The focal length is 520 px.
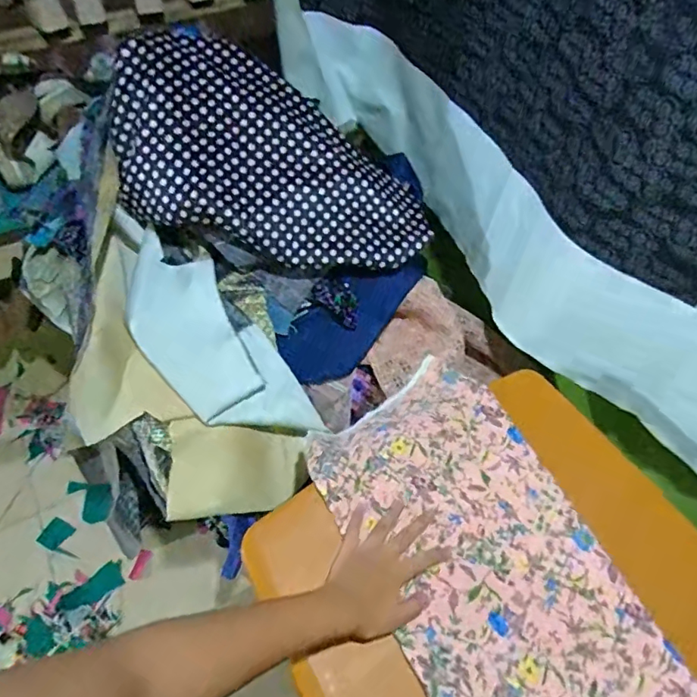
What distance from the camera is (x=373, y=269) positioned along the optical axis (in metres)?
0.840

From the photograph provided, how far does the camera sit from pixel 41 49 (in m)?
0.972

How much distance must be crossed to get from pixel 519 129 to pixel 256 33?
0.948 m

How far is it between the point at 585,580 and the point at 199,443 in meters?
0.554

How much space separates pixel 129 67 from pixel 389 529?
74.3cm

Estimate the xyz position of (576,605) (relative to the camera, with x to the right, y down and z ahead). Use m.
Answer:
(0.243, 0.274, 0.555)

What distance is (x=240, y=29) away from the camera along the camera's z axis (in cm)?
137.5

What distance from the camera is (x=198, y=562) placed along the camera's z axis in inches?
50.55

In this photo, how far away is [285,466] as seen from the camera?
2.816 feet

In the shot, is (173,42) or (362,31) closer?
(173,42)

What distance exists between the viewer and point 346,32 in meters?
1.049

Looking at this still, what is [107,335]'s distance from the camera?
0.836 m

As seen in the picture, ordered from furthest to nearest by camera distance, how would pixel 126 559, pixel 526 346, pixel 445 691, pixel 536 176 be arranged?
pixel 126 559, pixel 526 346, pixel 536 176, pixel 445 691

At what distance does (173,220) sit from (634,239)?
634mm

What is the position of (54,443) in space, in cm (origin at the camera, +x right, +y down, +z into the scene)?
(-77.7, 25.2, 138.1)

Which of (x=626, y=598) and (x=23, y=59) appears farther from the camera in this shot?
(x=23, y=59)

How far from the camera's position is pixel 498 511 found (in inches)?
24.10

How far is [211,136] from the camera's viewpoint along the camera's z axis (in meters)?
0.778

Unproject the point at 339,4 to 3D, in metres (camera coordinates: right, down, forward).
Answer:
(-0.017, -0.655, 0.993)

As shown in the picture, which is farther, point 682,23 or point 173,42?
point 173,42

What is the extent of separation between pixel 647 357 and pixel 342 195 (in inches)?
20.23

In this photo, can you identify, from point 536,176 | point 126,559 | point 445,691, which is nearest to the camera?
point 445,691

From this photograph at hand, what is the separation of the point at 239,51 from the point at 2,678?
2.802 ft
